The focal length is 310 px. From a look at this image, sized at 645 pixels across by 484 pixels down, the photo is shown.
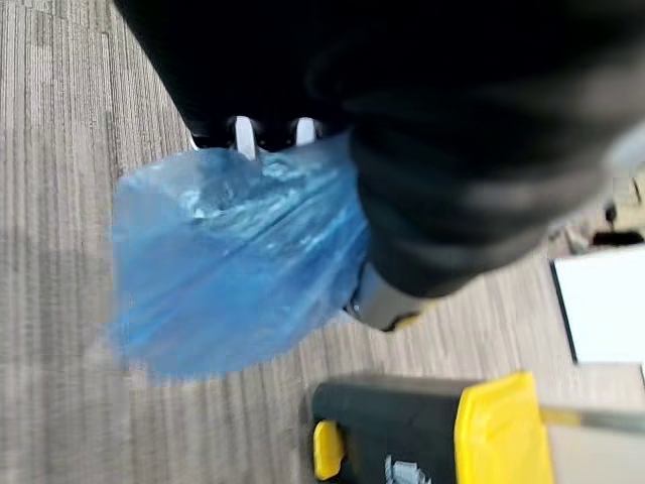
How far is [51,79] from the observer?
20.21 inches

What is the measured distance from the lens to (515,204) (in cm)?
5.7

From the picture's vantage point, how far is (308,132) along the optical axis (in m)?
0.107

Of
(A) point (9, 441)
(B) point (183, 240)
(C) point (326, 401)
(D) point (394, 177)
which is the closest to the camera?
(D) point (394, 177)

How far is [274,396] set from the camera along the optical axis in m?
0.674

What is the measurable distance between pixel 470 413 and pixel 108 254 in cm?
61.4

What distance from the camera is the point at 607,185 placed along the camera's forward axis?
5.7 cm

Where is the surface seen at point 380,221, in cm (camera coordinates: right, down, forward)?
(1.2, -0.9, 7.5)

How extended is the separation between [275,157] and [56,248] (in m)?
0.554

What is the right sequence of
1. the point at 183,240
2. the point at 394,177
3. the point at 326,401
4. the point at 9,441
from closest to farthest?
the point at 394,177
the point at 183,240
the point at 9,441
the point at 326,401

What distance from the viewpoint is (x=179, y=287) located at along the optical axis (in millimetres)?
92

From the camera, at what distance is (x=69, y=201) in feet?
1.650

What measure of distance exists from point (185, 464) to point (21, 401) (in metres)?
0.266

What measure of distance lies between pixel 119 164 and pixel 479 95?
2.172 ft

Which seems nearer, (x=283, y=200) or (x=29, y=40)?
(x=283, y=200)

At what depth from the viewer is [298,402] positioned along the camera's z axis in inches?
28.08

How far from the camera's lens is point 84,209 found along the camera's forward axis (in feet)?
1.687

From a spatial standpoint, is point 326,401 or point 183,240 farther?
point 326,401

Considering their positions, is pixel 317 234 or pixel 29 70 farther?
pixel 29 70

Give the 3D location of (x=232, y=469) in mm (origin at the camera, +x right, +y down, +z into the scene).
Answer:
(-183, 396, 598)

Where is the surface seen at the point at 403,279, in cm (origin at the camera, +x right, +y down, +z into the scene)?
(2.0, 0.5, 8.5)

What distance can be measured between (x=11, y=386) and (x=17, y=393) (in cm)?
1.3

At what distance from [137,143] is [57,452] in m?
0.510
